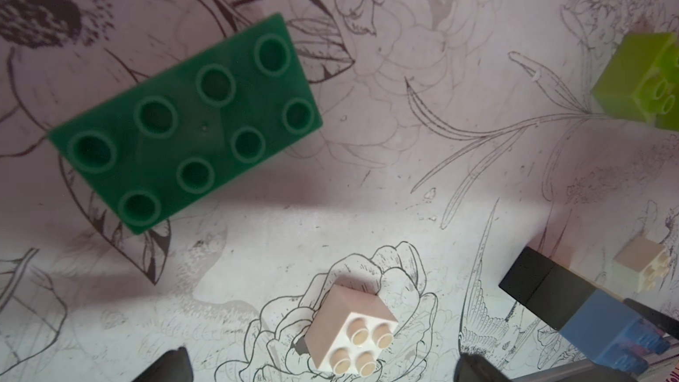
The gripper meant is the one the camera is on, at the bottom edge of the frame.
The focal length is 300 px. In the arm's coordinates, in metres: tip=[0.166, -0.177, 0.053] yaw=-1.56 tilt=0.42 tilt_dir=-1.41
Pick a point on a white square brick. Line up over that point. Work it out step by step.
White square brick: at (348, 332)
Where the gripper would land: (286, 283)
Error right in the image ≈ 0.021 m
Error up in the image ≈ -0.017 m
Image right, in the arm's axes = (cos(yaw), sin(yaw)) = (cos(-1.56), sin(-1.56)) = (0.011, -1.000)
Image up, in the arm's axes = (-sin(yaw), cos(yaw)) = (1.000, 0.011)
Move = error right × image right + error up × image up = 0.021 × (0.011, -1.000) + (-0.017) × (1.000, 0.011) = (-0.017, -0.021) m
New position = tip + move = (0.166, -0.177) + (-0.017, -0.021) = (0.149, -0.198) m
Length of the move = √((-0.017)² + (-0.021)²) = 0.027 m
Lined up before moving (within 0.02 m)? 0.027 ≥ 0.02, so no
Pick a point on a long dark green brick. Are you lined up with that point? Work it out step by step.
Long dark green brick: at (186, 124)
Where the gripper would land: (286, 283)
Error right in the image ≈ -0.028 m
Error up in the image ≈ 0.071 m
Image right, in the arm's axes = (cos(yaw), sin(yaw)) = (cos(-1.56), sin(-1.56)) = (0.011, -1.000)
Image up, in the arm's axes = (-sin(yaw), cos(yaw)) = (1.000, 0.011)
Move = error right × image right + error up × image up = -0.028 × (0.011, -1.000) + 0.071 × (1.000, 0.011) = (0.071, 0.029) m
New position = tip + move = (0.166, -0.177) + (0.071, 0.029) = (0.237, -0.148) m
Length of the move = √(0.071² + 0.029²) = 0.077 m
Lined up (within 0.02 m)? 0.077 ≥ 0.02, so no
